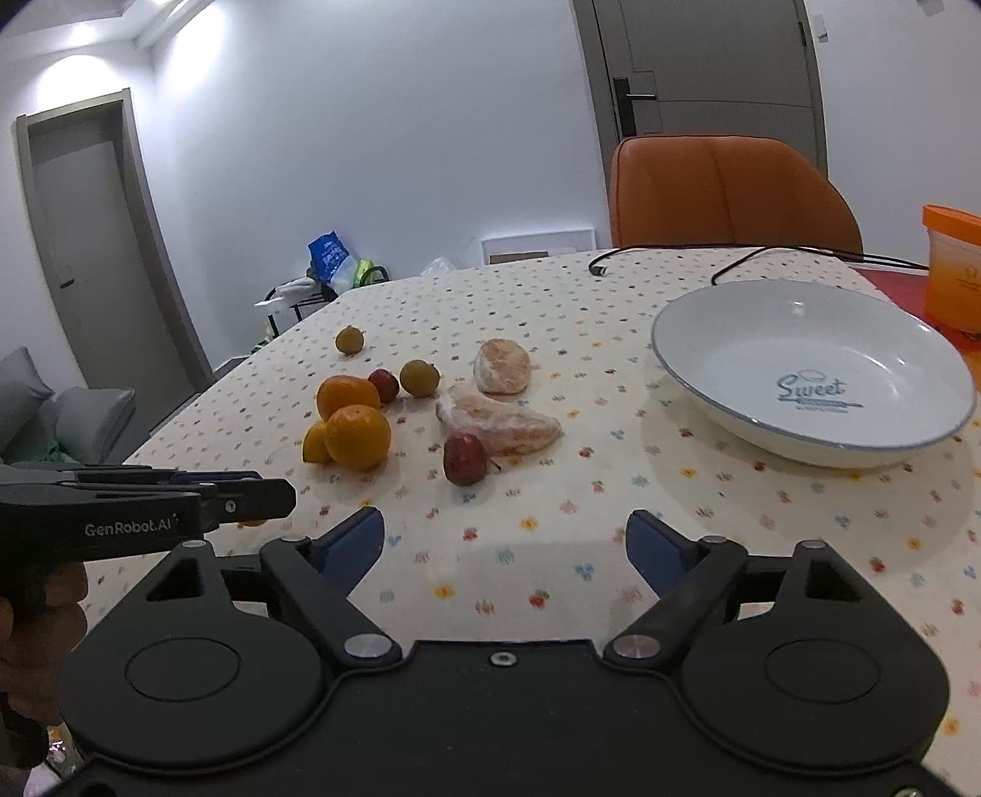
Input: Is a finger opening of 0.039 m too small for the red fruit @ (465,455)? Write 1 for yes and 0 for no.
Output: 0
Input: in the frame, does the white plate @ (822,374) sit left or right of the red fruit @ (465,455)?
Output: right
